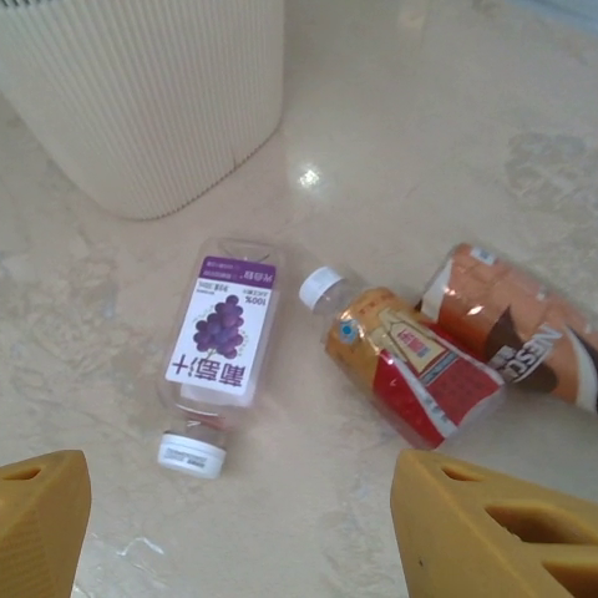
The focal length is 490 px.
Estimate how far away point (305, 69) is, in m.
0.480
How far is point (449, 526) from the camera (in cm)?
7.0
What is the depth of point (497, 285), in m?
0.285
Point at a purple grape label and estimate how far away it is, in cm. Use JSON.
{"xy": [258, 274], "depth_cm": 33.2}
